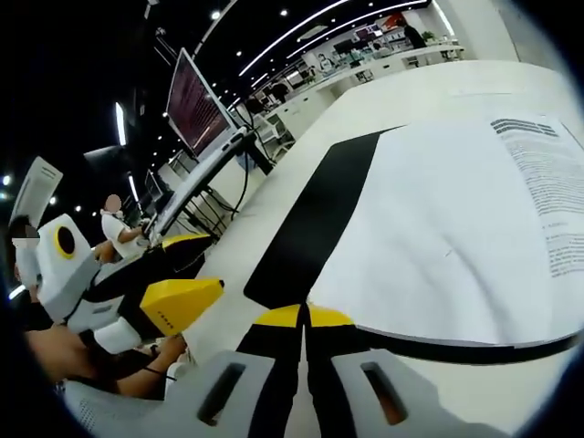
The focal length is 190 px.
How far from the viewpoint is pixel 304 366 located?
0.388ft

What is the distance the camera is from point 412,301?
104mm

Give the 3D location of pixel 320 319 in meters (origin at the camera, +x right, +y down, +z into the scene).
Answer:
(0.011, 0.049, 0.090)

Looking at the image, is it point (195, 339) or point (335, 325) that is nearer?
point (335, 325)

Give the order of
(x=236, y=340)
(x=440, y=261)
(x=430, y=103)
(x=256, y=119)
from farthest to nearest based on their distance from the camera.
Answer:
(x=256, y=119) > (x=430, y=103) > (x=236, y=340) > (x=440, y=261)

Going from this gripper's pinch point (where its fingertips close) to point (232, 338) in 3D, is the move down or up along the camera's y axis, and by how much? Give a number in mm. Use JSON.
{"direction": "down", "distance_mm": 65}

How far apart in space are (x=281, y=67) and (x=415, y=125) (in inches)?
238.66

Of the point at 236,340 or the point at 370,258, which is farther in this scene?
the point at 236,340

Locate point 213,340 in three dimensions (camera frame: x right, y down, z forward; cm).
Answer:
(-10.7, 14.5, 18.9)

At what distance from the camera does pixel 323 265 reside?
179 millimetres

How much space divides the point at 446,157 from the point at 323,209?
0.17m

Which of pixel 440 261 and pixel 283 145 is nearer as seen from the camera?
pixel 440 261

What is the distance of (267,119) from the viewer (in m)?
2.85

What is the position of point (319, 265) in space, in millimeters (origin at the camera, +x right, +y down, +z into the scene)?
(20, 40, 180)

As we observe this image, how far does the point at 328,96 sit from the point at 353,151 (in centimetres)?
252.8

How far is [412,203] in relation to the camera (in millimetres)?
156

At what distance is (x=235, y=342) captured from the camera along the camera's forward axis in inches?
6.68

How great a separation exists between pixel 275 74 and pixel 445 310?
6.18 meters

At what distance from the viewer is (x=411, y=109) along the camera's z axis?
28.9 cm

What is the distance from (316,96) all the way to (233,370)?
2.64 metres

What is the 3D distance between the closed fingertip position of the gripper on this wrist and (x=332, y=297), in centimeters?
3.2

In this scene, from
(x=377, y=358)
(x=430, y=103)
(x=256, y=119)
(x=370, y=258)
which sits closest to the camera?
(x=377, y=358)

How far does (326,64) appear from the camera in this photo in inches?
161.22

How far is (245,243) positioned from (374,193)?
0.685 ft

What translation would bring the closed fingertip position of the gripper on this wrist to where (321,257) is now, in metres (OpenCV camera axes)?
(0.018, -0.028, 0.061)

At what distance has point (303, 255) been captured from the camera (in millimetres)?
204

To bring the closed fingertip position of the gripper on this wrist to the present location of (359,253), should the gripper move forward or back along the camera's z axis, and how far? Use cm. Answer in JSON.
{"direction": "forward", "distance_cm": 3.6}
